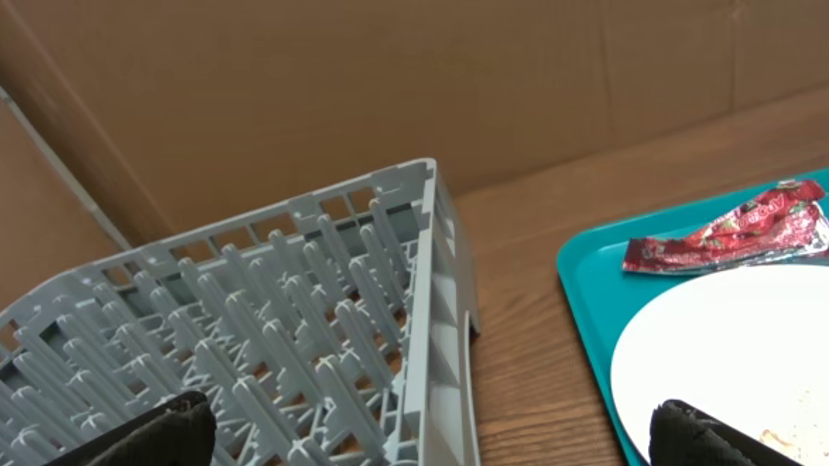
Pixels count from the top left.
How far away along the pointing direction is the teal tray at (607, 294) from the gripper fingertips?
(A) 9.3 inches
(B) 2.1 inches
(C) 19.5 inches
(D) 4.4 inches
A
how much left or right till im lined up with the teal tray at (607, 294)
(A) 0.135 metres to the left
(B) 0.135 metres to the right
B
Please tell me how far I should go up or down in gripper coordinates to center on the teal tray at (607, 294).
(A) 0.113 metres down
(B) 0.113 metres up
A
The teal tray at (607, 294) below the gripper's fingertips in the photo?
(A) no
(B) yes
A
